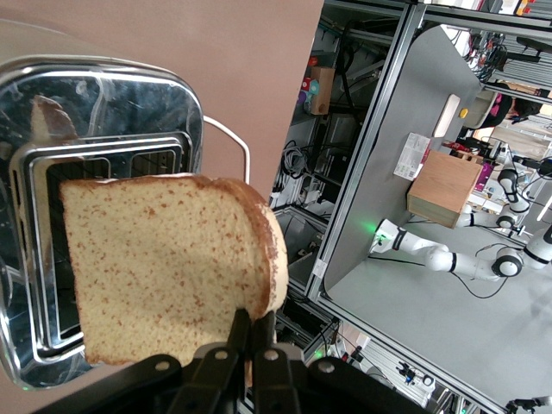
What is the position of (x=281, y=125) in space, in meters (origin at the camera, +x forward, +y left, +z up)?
(0.688, -0.007, 0.171)

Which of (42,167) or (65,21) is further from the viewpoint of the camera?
(65,21)

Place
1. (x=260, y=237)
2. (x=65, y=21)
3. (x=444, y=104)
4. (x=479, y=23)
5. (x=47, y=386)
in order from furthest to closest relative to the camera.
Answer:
(x=444, y=104) → (x=479, y=23) → (x=65, y=21) → (x=47, y=386) → (x=260, y=237)

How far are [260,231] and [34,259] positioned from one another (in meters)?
0.150

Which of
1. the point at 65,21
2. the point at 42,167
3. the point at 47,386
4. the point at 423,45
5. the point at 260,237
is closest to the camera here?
the point at 260,237

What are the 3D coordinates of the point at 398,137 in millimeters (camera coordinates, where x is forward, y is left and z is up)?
(1387, -499, 295)

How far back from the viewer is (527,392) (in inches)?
47.69

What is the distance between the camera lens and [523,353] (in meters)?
1.375

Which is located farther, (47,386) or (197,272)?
(47,386)

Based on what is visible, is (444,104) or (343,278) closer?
(343,278)

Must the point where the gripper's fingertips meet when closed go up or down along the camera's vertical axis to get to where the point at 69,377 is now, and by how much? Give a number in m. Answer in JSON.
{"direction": "down", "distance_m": 0.073}

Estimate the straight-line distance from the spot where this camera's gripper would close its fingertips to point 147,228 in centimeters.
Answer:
7.5

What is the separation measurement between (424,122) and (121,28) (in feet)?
5.306

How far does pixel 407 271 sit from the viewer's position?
1.778 m

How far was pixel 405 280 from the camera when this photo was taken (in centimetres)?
170.4

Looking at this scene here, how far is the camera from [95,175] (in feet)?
0.701

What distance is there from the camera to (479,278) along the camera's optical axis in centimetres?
160.4

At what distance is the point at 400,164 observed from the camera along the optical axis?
1.547 metres

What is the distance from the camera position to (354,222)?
1.410 metres

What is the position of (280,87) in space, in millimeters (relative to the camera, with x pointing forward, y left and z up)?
(633, -5, 230)

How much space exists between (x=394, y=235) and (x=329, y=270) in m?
0.551

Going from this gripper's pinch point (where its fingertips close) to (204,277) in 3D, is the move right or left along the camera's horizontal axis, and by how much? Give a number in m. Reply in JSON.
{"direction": "left", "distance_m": 0.025}

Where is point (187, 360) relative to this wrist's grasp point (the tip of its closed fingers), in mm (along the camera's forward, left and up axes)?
(8, 36, -19)

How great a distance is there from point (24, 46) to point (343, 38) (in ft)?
6.005

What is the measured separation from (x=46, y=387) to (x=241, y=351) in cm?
21.4

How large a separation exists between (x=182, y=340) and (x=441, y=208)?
201.5 centimetres

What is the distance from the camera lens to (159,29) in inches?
15.52
